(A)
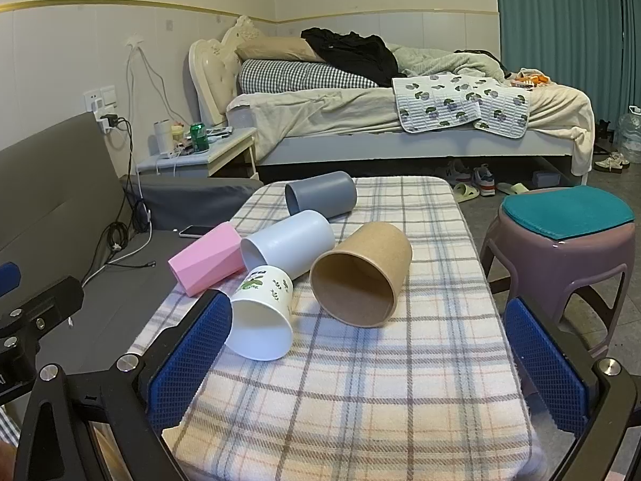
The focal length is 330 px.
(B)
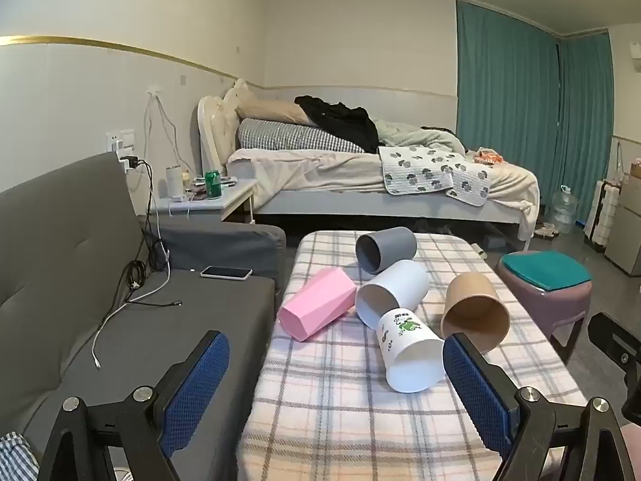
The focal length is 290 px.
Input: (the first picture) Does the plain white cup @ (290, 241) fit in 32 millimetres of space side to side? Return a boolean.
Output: False
